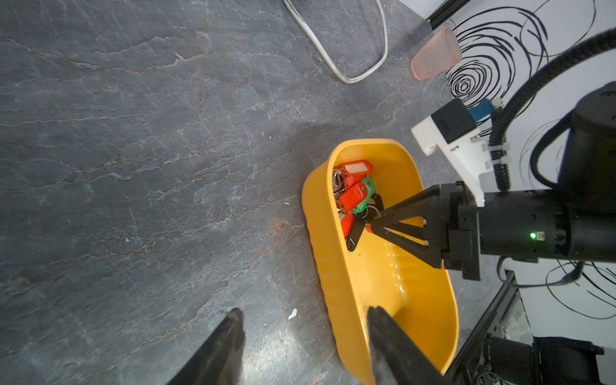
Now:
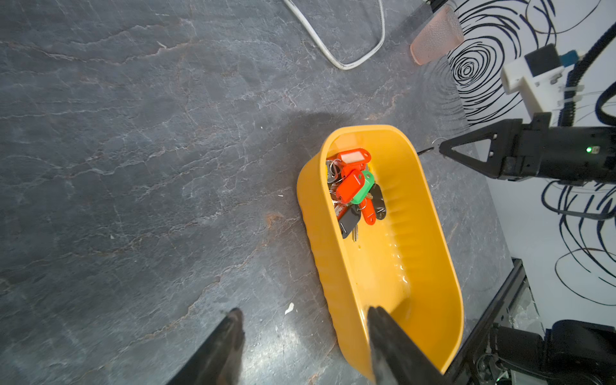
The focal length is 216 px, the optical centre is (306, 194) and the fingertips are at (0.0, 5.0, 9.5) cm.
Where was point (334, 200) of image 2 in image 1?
[338, 208]
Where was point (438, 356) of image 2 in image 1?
[436, 359]
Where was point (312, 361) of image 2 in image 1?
[313, 366]
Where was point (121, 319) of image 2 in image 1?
[133, 320]
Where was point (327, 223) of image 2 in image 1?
[332, 232]
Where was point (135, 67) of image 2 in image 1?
[154, 76]
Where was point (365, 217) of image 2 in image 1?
[366, 226]
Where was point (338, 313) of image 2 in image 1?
[338, 319]
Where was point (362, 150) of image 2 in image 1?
[365, 162]
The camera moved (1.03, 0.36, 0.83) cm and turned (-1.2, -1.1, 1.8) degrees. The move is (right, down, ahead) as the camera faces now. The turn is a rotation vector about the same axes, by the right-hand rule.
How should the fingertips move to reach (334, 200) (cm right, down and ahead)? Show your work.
In image 1: (338, 208)
Lens distortion: small
Without the rotation = (338, 208) rotated by (1.2, 1.1, -1.8) degrees = (343, 202)
Disparity in x = 343 - 334 = 9 px, too small to triangulate
Depth by eye ≈ 25.3 cm
Right of the camera = (x - centre x) · depth / focal length = (334 - 306) · 25.3 / 216 = 3.3 cm
Down from the camera = (y - centre y) · depth / focal length = (200 - 194) · 25.3 / 216 = 0.7 cm
Offset = (right, down, depth) - fingertips = (3.3, 0.7, 25.3) - (0.0, 5.0, 9.5) = (3.3, -4.3, 15.8) cm
Between the fingers? no
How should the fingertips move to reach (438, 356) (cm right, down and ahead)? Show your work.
In image 1: (436, 359)
Lens distortion: small
Without the rotation = (436, 359) rotated by (1.2, 1.1, -1.8) degrees = (445, 350)
Disparity in x = 445 - 438 = 7 px, too small to triangulate
Depth by eye ≈ 22.8 cm
Right of the camera ≈ 14.1 cm
Down from the camera ≈ 16.1 cm
Offset = (right, down, depth) - fingertips = (14.1, 16.1, 22.8) - (0.0, 5.0, 9.5) = (14.1, 11.1, 13.3) cm
Between the fingers? no
